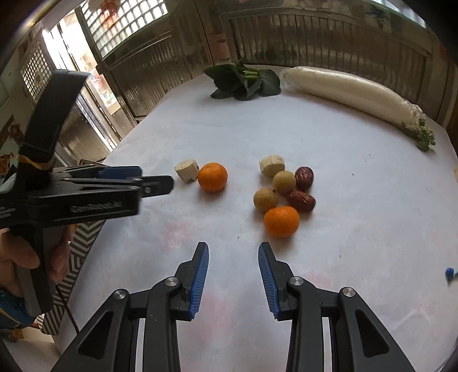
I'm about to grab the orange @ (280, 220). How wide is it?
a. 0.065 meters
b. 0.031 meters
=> b
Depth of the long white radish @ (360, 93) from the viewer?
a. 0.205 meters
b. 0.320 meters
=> a
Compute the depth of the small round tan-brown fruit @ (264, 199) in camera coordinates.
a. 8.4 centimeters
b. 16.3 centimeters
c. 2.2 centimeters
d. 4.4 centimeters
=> b
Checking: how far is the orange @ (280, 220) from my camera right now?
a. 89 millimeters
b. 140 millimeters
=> b
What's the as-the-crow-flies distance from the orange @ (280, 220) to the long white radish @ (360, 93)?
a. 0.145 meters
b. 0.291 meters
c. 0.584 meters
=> b
